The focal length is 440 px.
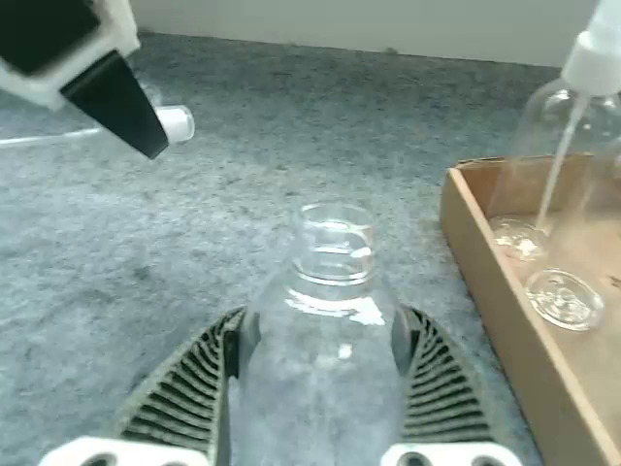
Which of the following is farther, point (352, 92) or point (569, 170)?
point (352, 92)

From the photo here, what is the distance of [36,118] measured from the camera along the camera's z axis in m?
0.340

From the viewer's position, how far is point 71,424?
0.184 metres

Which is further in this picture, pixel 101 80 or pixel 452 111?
pixel 452 111

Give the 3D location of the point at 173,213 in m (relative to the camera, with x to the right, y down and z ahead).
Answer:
(-0.092, -0.013, 0.271)

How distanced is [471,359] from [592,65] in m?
0.135

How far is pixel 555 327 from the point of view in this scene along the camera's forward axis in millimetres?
218

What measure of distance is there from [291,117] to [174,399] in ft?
0.930

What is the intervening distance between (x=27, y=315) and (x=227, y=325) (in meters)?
0.162

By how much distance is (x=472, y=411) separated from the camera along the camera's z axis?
0.280 feet

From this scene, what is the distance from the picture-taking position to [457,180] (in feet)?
0.758

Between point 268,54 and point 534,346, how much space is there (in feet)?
1.126

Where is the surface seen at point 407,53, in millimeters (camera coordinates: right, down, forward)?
(81, -171, 417)

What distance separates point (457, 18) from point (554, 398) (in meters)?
0.337

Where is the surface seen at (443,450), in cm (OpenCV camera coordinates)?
(2.1, 3.6, 7.4)

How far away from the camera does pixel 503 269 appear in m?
0.191

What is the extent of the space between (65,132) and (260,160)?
152 millimetres

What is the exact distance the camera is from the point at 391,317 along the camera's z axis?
109mm

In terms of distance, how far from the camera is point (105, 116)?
14.2 centimetres

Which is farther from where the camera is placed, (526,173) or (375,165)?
(375,165)

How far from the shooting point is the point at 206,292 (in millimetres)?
232

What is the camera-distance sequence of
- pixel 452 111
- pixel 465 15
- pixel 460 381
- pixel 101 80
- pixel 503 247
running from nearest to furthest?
pixel 460 381, pixel 101 80, pixel 503 247, pixel 452 111, pixel 465 15

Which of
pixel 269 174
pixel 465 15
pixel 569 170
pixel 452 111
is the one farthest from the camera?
pixel 465 15
